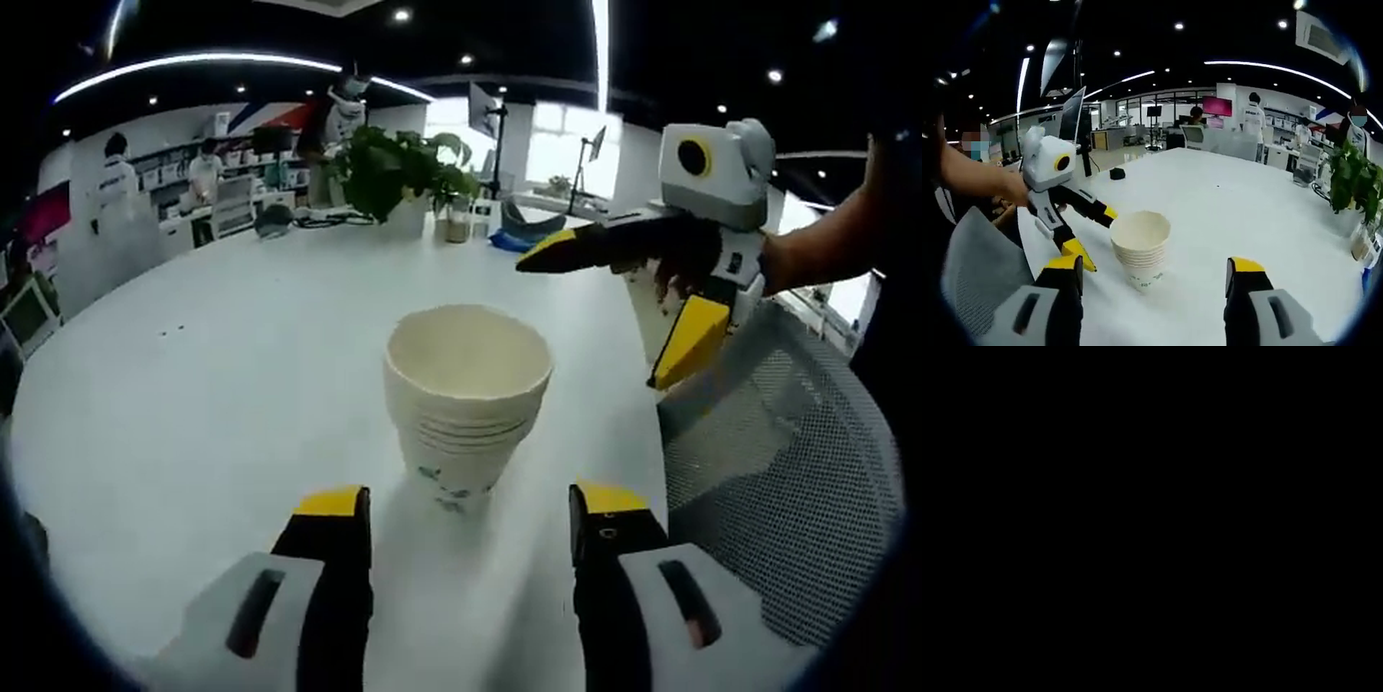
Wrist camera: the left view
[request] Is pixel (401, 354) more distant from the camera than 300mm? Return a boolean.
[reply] False
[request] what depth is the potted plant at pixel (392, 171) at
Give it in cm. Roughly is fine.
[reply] About 58cm.
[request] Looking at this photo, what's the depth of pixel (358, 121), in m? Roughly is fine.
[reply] Pixel (358, 121) sits about 1.25m away.
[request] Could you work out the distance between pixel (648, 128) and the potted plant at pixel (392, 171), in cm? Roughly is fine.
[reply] Close to 543cm.
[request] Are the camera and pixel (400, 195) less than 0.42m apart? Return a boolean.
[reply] False
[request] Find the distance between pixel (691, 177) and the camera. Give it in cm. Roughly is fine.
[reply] Close to 13cm.
